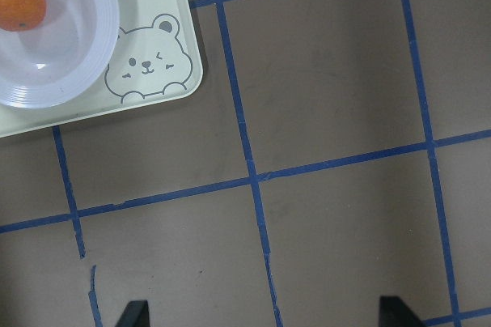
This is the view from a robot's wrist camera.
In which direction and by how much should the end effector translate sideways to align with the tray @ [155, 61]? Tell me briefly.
About 11.4 cm to the left.

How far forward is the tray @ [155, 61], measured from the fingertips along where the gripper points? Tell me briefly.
Something like 34.7 cm.

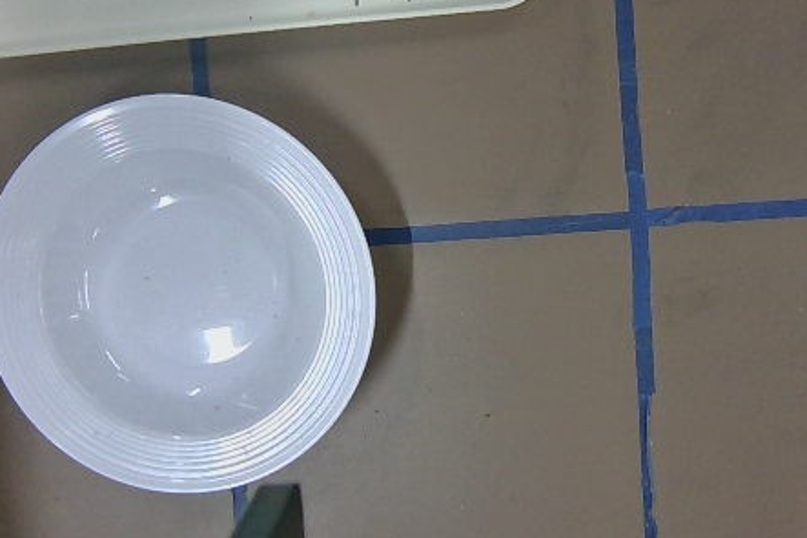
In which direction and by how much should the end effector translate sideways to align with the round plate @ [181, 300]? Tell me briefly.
About 19.6 cm to the left.

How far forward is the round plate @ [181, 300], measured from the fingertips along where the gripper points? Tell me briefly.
Something like 33.2 cm.

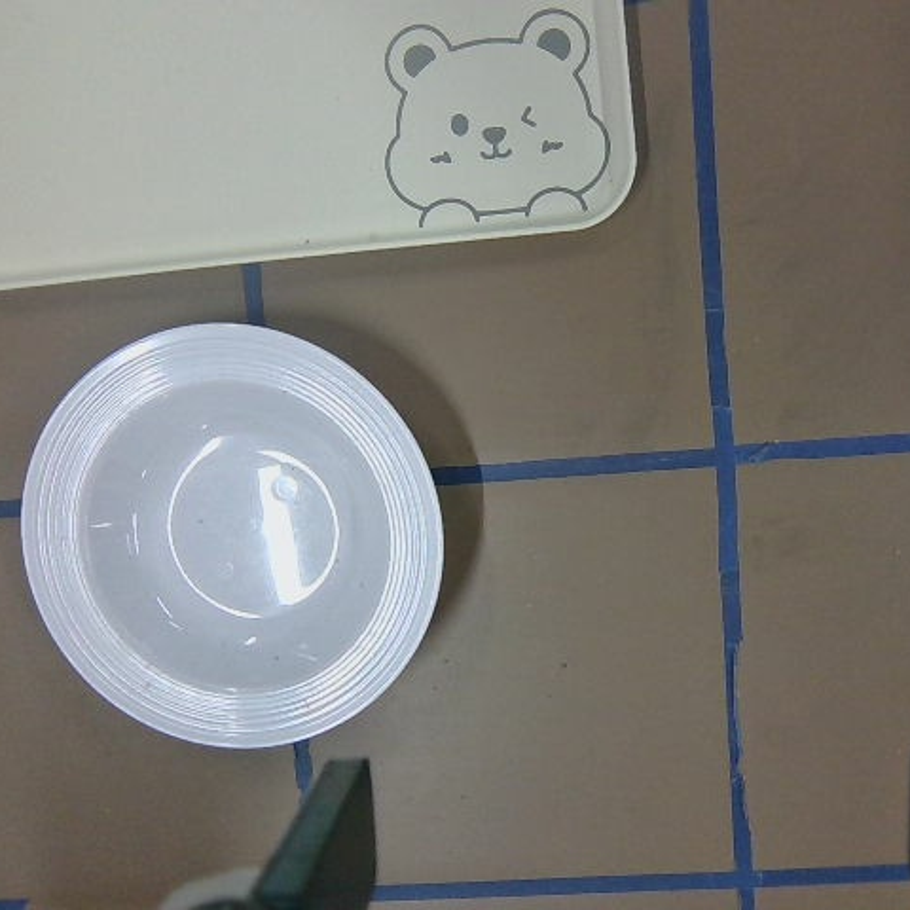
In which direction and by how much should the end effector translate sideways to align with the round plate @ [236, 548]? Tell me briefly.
About 19.7 cm to the left.

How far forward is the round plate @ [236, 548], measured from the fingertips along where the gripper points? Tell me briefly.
Something like 32.2 cm.

